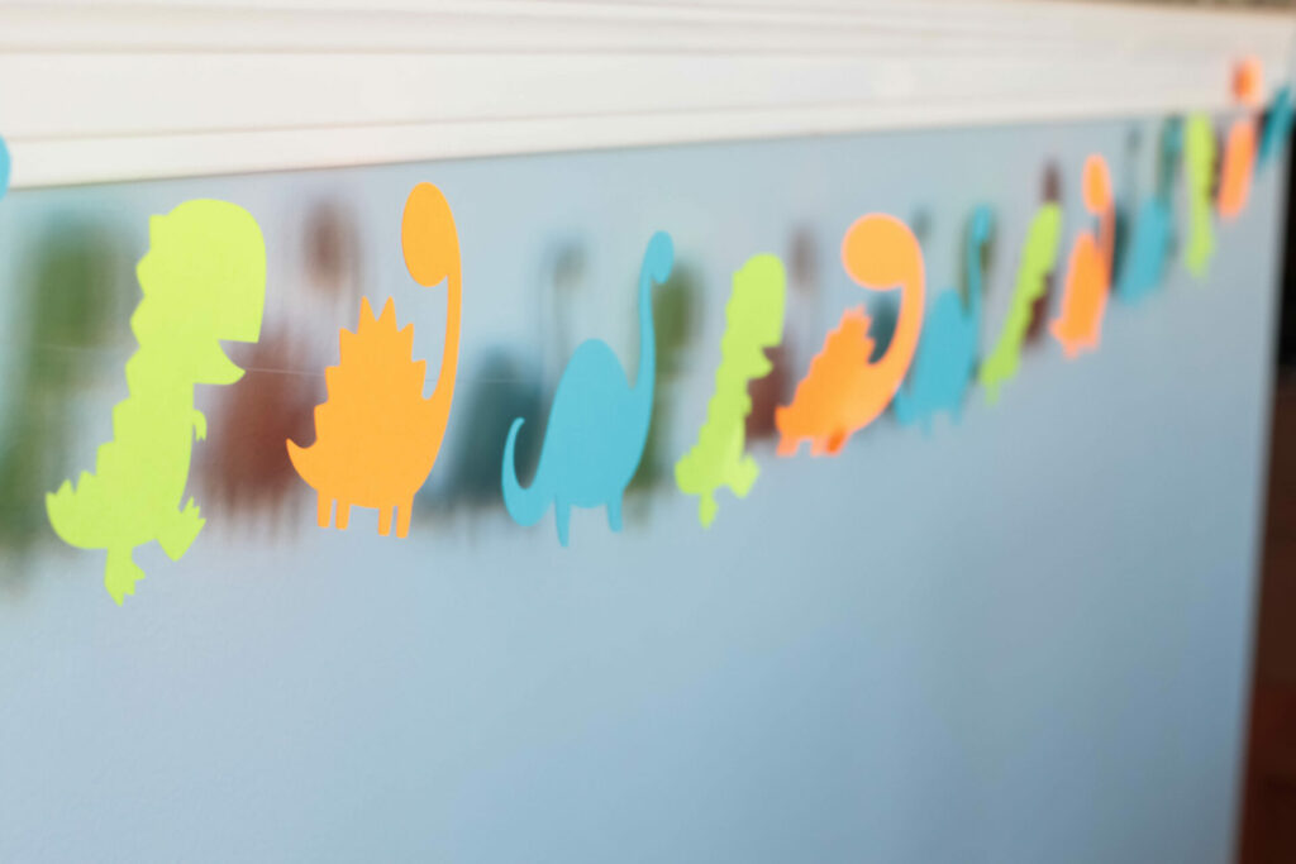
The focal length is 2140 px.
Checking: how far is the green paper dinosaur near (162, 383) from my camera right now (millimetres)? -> 616 mm.
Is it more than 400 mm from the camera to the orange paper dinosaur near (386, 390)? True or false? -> True.
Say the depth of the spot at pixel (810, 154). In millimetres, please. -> 852 mm.
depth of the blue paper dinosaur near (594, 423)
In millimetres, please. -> 752 mm.
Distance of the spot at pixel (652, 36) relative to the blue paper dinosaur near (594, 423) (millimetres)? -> 136 mm.
